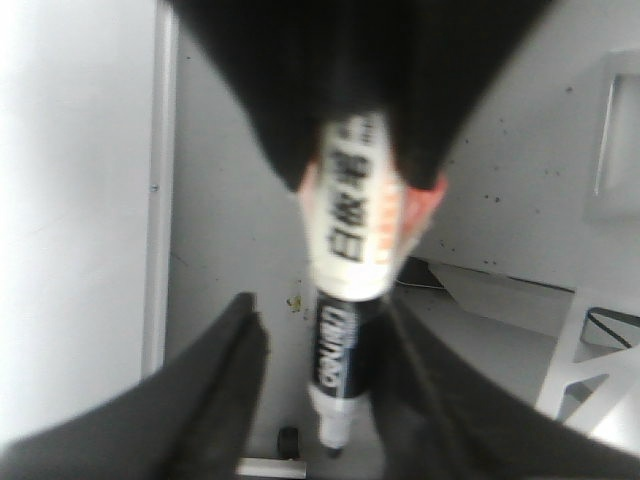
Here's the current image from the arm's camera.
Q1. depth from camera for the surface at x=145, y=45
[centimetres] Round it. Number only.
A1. 32

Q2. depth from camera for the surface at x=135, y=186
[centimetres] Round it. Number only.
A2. 32

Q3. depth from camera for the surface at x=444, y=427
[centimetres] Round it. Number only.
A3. 7

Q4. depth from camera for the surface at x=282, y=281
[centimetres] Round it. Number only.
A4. 103

